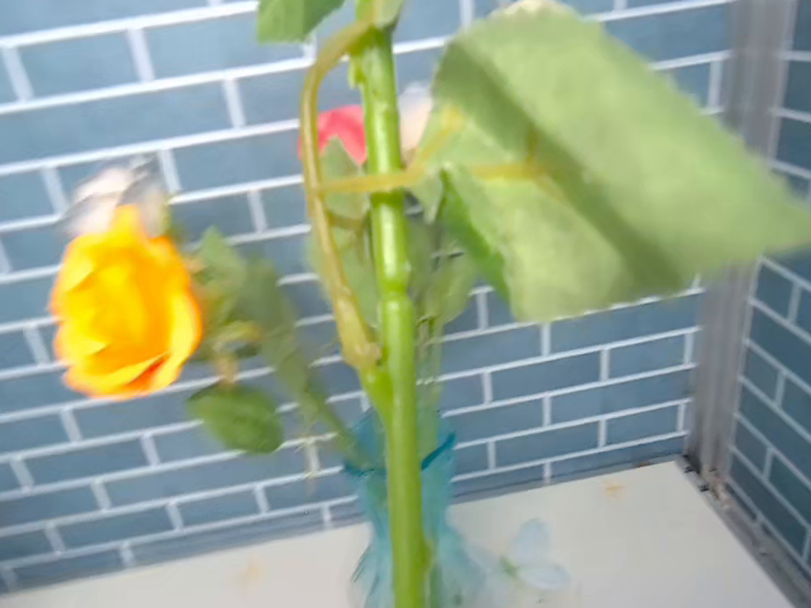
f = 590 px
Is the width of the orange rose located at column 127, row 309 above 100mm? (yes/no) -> No.
